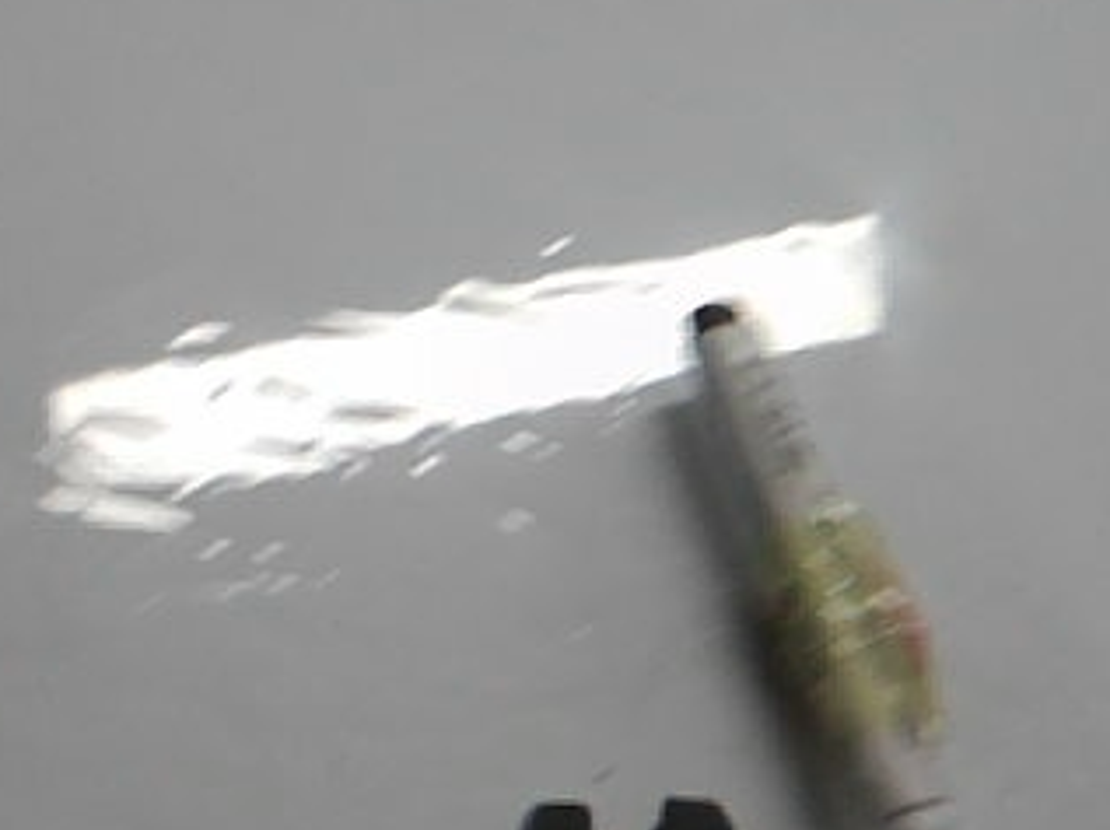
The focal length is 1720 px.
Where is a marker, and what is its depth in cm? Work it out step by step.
Pixel: (842, 611)
Endpoints: (779, 660), (909, 592)
Size in pixels = sqrt((909 - 779)**2 + (660 - 592)**2) = 147 px
True size ~ 2.8 cm
Distance = focal length * true size / size in pixels = 1720 * 2.8 / 147 = 32.8 cm
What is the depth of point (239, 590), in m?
0.306
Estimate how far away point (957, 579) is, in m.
0.338
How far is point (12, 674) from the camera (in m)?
0.289
